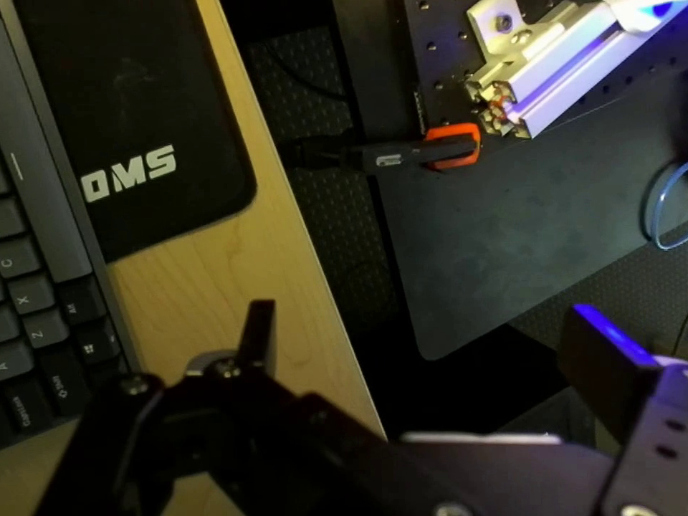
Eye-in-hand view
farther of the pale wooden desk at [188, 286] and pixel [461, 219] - pixel [461, 219]
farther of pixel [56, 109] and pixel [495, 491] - pixel [56, 109]
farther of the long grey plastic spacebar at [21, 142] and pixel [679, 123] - pixel [679, 123]
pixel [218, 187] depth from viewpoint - 29.0 centimeters
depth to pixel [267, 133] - 29.7 centimeters
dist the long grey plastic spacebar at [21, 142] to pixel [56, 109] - 2.9 centimeters
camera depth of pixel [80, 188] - 25.9 centimeters
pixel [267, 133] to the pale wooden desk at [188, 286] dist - 9.9 centimeters
